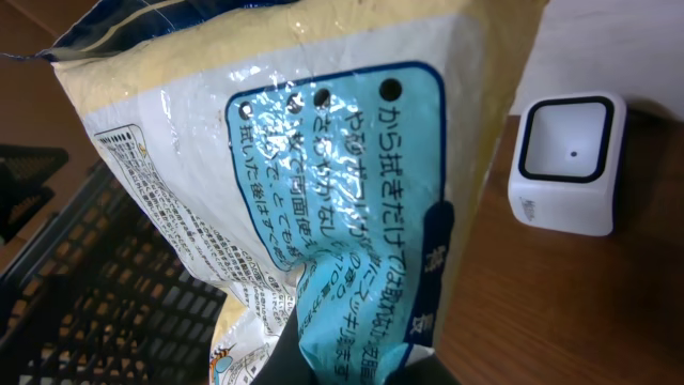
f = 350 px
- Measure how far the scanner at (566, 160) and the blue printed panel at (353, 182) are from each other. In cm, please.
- 33.7 centimeters
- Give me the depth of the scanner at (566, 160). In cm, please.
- 32.5 centimeters
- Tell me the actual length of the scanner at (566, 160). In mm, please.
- 136 millimeters
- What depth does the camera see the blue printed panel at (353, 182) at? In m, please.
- 0.064 meters
